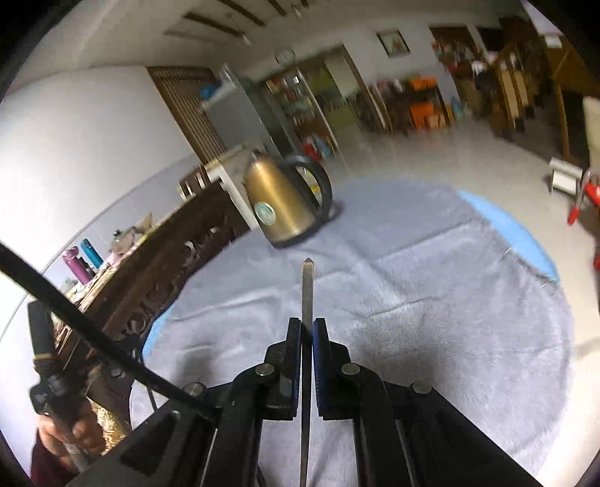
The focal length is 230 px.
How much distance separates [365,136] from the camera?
3.968 metres

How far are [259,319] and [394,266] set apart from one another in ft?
0.757

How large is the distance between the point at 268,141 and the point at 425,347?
2.870 meters

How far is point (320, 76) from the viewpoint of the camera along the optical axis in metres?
3.330

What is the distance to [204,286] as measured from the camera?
1.871 ft

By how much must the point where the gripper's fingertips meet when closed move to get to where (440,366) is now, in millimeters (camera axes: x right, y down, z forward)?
(136, 66, 56)

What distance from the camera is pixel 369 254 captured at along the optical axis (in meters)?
0.372

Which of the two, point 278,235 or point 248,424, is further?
point 278,235

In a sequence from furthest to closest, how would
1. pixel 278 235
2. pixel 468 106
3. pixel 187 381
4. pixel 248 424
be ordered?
pixel 468 106 → pixel 278 235 → pixel 187 381 → pixel 248 424

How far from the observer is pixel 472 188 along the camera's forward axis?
4.250 feet

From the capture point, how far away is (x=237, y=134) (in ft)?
8.181

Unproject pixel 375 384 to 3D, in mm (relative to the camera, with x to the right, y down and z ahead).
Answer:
(25, 42, 70)

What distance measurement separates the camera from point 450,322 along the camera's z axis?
214 mm

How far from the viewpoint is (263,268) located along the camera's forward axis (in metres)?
0.498

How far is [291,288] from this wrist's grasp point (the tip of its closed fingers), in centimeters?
27.2

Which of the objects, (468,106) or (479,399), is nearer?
(479,399)

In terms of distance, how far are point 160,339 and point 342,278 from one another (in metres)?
0.461

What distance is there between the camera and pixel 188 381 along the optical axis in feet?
1.062

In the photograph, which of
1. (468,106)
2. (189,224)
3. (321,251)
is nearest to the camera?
(321,251)

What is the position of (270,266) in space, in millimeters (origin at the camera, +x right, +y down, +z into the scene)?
(-71, 4, 489)

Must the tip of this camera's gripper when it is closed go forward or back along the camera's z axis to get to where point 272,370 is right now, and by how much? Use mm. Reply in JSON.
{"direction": "back", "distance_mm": 48}

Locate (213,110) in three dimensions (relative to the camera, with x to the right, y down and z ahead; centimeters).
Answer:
(-116.2, -196.6, 230.1)

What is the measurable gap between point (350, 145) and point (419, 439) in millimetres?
4549

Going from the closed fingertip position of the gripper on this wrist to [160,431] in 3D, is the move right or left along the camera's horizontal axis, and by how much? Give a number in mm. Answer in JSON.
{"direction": "left", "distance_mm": 46}

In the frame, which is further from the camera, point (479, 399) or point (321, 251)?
point (321, 251)

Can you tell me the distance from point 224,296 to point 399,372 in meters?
0.392

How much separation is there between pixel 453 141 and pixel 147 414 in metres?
3.347
